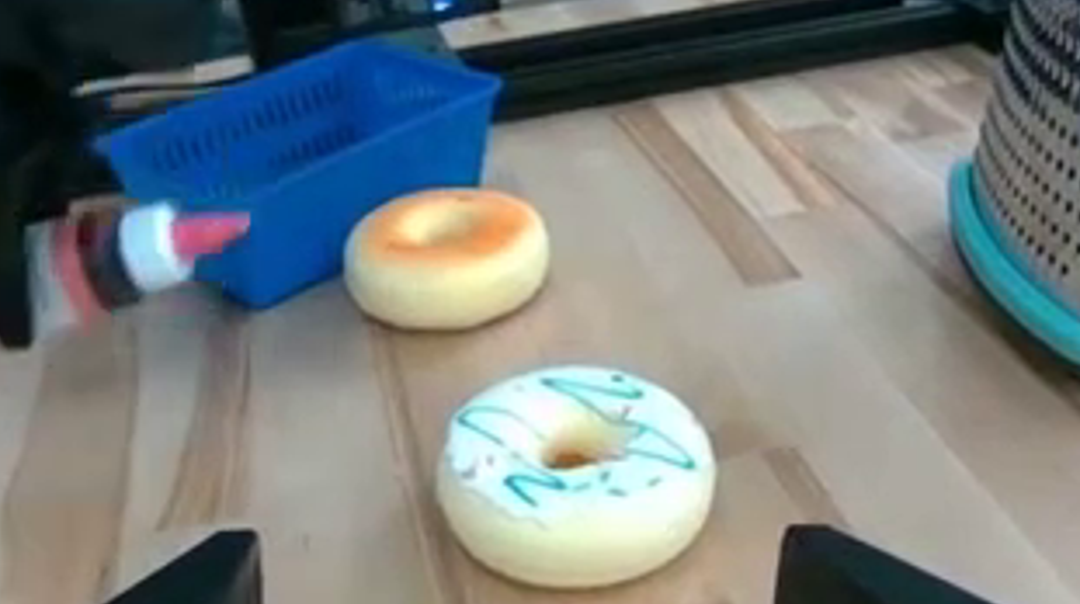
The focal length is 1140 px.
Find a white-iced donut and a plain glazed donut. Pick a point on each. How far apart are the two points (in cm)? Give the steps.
White-iced donut: at (578, 456), depth ≈ 34.3 cm
Plain glazed donut: at (449, 251), depth ≈ 43.6 cm
Offset across the image ≈ 8.3 cm
Depth offset = 43.6 − 34.3 = 9.3 cm
Total distance = √(offset across the image² + depth offset²) = √(8.3² + 9.3²) = 12.5 cm
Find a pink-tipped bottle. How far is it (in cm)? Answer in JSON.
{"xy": [109, 255], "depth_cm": 37.0}
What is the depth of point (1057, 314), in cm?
36.6
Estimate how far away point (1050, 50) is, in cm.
36.8
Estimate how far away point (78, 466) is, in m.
0.402
